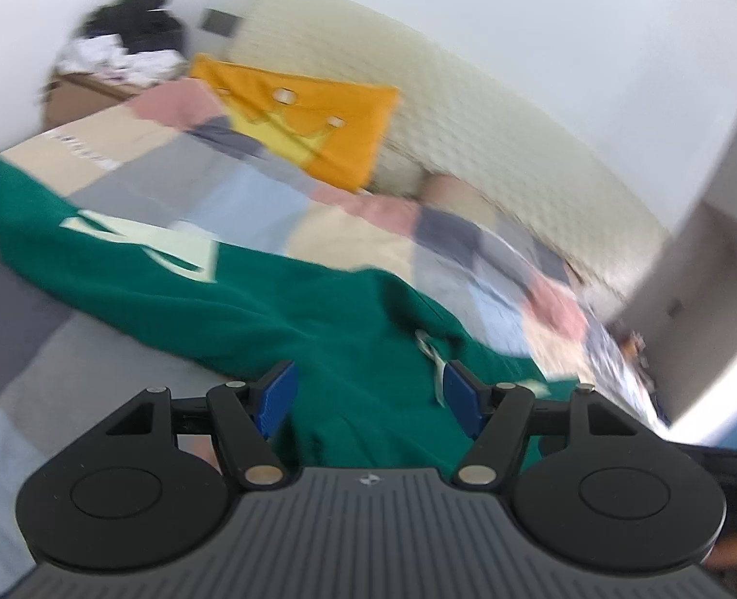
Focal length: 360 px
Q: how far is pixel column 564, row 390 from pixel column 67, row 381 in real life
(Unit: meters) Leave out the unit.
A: 0.627
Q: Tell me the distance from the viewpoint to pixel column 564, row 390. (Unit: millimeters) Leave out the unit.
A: 498
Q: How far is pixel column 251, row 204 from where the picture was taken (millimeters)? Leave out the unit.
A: 595
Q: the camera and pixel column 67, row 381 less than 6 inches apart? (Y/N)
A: N
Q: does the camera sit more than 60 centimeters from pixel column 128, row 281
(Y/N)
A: N
